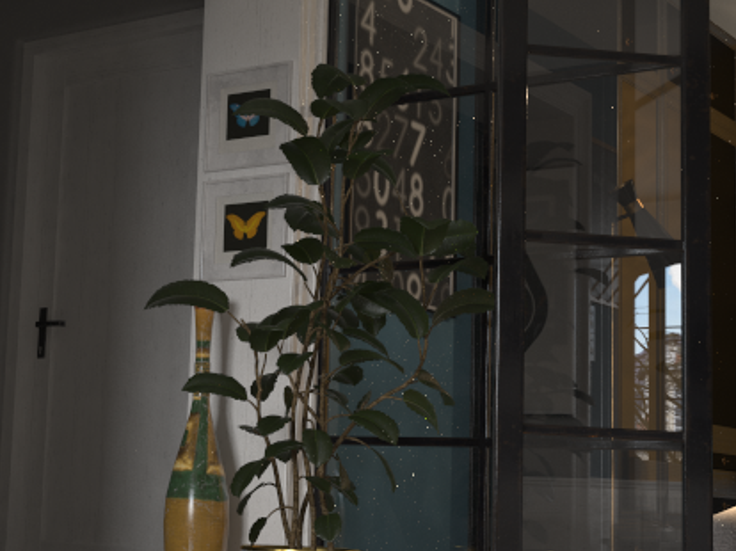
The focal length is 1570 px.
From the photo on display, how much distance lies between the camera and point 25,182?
6.43 metres

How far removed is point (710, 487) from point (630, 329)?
499 mm

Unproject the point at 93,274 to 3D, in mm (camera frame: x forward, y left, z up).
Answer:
(6274, 1106, 3)

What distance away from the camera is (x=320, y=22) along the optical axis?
5.52 m

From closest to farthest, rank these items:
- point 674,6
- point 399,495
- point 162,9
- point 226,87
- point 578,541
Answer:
point 578,541 < point 674,6 < point 399,495 < point 226,87 < point 162,9

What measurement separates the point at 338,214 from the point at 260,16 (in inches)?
29.9

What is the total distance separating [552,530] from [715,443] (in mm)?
2670

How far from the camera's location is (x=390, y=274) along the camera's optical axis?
501 centimetres

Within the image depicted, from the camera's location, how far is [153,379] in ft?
19.8

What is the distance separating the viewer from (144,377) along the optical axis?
606 cm

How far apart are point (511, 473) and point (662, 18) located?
1.43m

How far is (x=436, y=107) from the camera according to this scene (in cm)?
529

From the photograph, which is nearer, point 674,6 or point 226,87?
point 674,6

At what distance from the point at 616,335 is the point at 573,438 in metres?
0.33

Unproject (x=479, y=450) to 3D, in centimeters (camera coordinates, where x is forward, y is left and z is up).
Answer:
(504, -34, -55)

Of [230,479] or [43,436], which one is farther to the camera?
[43,436]

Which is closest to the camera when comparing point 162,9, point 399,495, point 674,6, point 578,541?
point 578,541

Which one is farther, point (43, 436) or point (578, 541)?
point (43, 436)

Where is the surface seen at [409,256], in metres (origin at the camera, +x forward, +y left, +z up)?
(4.77, -0.12, 0.06)

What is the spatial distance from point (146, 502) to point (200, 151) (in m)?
1.39

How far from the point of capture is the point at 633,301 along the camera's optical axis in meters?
4.67

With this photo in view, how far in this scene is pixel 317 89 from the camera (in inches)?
200

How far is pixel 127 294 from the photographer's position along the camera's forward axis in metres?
6.16
